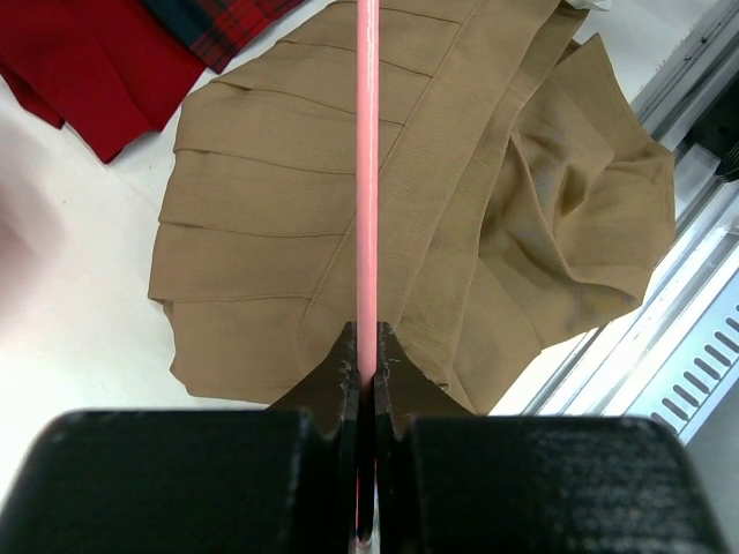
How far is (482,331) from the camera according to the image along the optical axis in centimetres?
26.7

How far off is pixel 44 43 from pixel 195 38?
0.10m

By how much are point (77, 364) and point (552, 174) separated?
328 mm

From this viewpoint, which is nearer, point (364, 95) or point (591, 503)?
point (591, 503)

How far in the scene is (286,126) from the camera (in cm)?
26.2

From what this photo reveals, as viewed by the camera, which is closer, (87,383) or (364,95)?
(364,95)

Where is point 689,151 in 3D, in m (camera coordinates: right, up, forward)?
(0.220, 0.089, 0.310)

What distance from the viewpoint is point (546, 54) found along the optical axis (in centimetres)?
28.7

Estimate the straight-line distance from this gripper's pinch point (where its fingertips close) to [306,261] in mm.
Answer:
104

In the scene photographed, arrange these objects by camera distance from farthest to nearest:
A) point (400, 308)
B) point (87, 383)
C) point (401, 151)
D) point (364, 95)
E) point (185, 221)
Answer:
point (87, 383), point (185, 221), point (401, 151), point (400, 308), point (364, 95)

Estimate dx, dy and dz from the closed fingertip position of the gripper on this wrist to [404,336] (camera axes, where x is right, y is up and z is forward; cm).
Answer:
(1.7, -0.9, 6.4)

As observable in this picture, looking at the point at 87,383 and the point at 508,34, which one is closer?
the point at 508,34

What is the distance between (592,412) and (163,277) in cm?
27.8

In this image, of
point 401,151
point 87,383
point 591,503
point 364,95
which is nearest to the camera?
point 591,503

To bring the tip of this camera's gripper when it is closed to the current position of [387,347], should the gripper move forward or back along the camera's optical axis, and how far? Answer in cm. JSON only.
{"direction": "back", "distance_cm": 3.2}

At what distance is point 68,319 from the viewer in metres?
0.31

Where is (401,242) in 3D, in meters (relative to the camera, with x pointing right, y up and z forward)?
(0.013, 0.018, 0.216)

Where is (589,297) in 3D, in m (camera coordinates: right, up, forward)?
(0.129, -0.010, 0.269)

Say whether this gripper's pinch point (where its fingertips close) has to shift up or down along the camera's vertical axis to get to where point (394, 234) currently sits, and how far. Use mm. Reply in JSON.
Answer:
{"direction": "up", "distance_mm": 40}

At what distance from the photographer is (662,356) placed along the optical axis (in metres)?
0.29

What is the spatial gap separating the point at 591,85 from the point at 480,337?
0.620 feet

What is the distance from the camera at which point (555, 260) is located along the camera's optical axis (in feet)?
0.85

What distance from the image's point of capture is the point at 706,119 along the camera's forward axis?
0.31 m

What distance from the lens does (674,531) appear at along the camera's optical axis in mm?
29

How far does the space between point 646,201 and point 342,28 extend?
0.23 m

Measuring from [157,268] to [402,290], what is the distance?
0.16 metres

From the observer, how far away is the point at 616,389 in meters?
0.28
